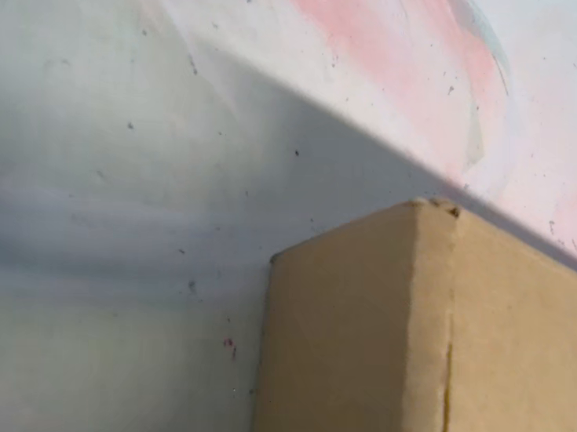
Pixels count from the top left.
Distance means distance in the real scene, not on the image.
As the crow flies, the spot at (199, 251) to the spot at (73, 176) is 2.9 centimetres.
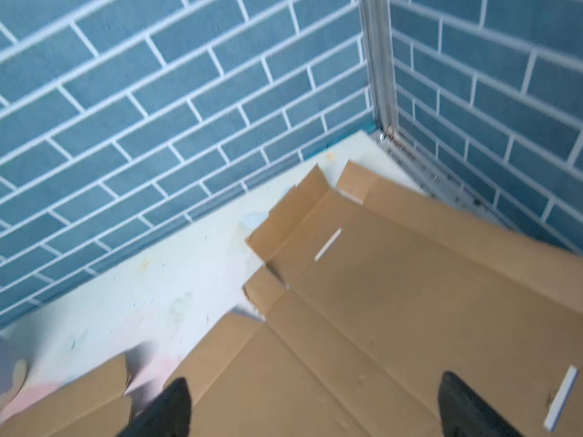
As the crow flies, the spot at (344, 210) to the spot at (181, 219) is 33.4 centimetres.
